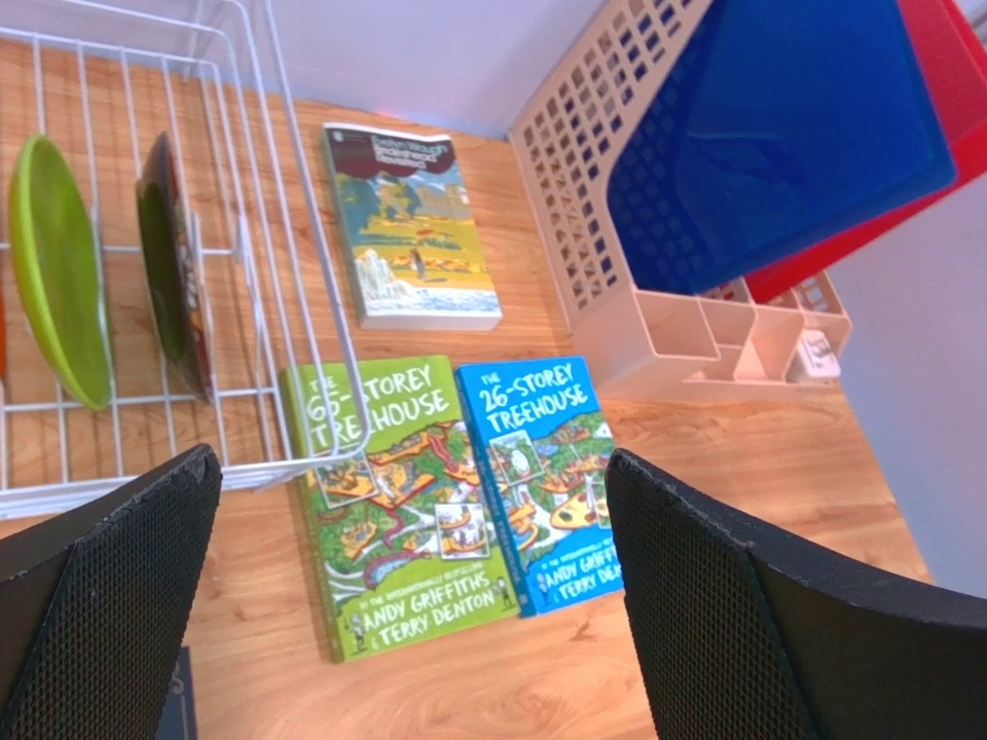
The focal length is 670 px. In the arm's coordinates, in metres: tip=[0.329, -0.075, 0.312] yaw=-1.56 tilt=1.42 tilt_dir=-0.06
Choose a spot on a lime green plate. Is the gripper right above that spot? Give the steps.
Lime green plate: pixel (55, 248)
Spot straight below the gripper: (194, 644)
Gap right in the picture ≈ -0.114 m
Gap up in the picture ≈ 0.161 m
Picture right, in the arm's axes = (cos(yaw), sin(yaw)) = (cos(-1.56), sin(-1.56)) = (0.011, -1.000)
Picture up, in the arm's axes = (-sin(yaw), cos(yaw)) = (1.000, 0.011)
Move = gap right × picture right + gap up × picture up = -0.114 × (0.011, -1.000) + 0.161 × (1.000, 0.011) = (0.160, 0.116) m
New position = tip + move = (0.329, -0.075) + (0.160, 0.116) = (0.489, 0.041) m
Length of the move = √(0.160² + 0.116²) = 0.198 m
Lined up (within 0.02 m)? 0.198 ≥ 0.02, so no
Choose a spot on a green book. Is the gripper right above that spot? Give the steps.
Green book: pixel (397, 517)
Spot straight below the gripper: (194, 644)
Gap right in the picture ≈ 0.117 m
Gap up in the picture ≈ 0.086 m
Picture right, in the arm's axes = (cos(yaw), sin(yaw)) = (cos(-1.56), sin(-1.56)) = (0.011, -1.000)
Picture up, in the arm's axes = (-sin(yaw), cos(yaw)) = (1.000, 0.011)
Move = gap right × picture right + gap up × picture up = 0.117 × (0.011, -1.000) + 0.086 × (1.000, 0.011) = (0.087, -0.116) m
New position = tip + move = (0.329, -0.075) + (0.087, -0.116) = (0.416, -0.191) m
Length of the move = √(0.087² + (-0.116)²) = 0.145 m
Lined up (within 0.02 m)? 0.145 ≥ 0.02, so no
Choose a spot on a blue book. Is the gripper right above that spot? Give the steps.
Blue book: pixel (543, 440)
Spot straight below the gripper: (194, 644)
Gap right in the picture ≈ 0.244 m
Gap up in the picture ≈ 0.169 m
Picture right, in the arm's axes = (cos(yaw), sin(yaw)) = (cos(-1.56), sin(-1.56)) = (0.011, -1.000)
Picture up, in the arm's axes = (-sin(yaw), cos(yaw)) = (1.000, 0.011)
Move = gap right × picture right + gap up × picture up = 0.244 × (0.011, -1.000) + 0.169 × (1.000, 0.011) = (0.172, -0.242) m
New position = tip + move = (0.329, -0.075) + (0.172, -0.242) = (0.501, -0.317) m
Length of the move = √(0.172² + (-0.242)²) = 0.297 m
Lined up (within 0.02 m)? 0.297 ≥ 0.02, so no
